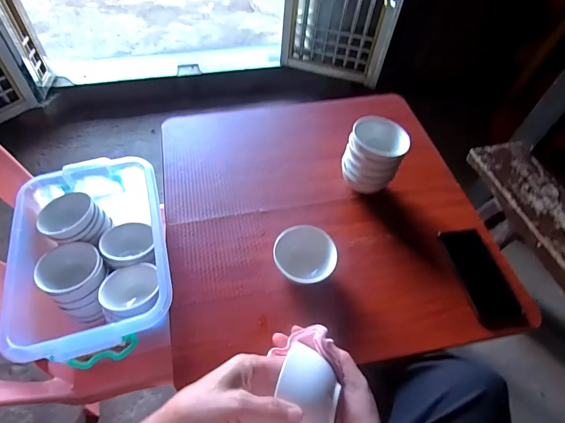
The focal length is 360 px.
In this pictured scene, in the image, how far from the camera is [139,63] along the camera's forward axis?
1524 mm

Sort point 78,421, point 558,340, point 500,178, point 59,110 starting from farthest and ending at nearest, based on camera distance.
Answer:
point 59,110
point 558,340
point 78,421
point 500,178

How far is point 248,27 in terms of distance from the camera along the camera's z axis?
2.022m

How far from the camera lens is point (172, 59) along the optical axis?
60.89 inches

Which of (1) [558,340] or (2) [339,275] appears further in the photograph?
(1) [558,340]

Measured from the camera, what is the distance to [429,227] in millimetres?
662

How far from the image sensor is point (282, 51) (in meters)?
1.545

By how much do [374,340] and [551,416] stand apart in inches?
31.42

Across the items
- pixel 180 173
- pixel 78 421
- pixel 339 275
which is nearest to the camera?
pixel 339 275

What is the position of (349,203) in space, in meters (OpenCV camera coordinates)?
(0.122, -0.016, 0.673)

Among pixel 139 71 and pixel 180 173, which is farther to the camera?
pixel 139 71

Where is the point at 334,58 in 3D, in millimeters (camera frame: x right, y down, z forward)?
(210, -623, 1480)

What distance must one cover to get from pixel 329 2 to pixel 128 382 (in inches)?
54.29

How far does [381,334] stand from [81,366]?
0.433 m

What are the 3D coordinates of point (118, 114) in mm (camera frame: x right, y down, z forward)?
(-700, -415, 1490)

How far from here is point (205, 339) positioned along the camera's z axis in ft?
1.772

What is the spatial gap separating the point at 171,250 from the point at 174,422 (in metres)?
0.330

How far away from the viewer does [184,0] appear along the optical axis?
2114mm

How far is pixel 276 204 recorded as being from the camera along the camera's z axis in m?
0.665

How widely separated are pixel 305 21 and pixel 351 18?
0.600ft

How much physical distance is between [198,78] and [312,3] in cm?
55.6

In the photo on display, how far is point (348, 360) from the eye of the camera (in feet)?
1.234

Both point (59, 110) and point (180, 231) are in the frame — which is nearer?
point (180, 231)
